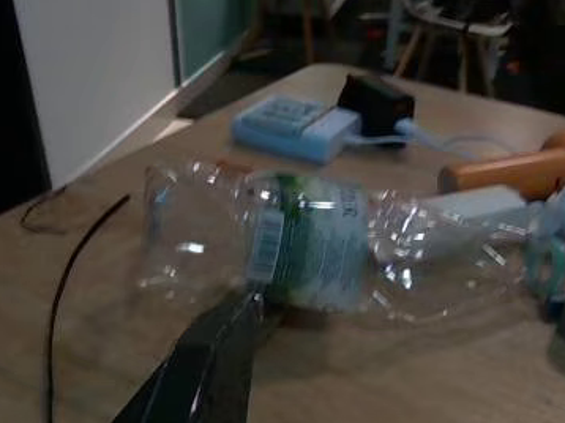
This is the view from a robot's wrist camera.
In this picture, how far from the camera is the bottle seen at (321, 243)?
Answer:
27.4 centimeters.
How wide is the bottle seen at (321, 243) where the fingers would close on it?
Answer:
5.8 centimeters.
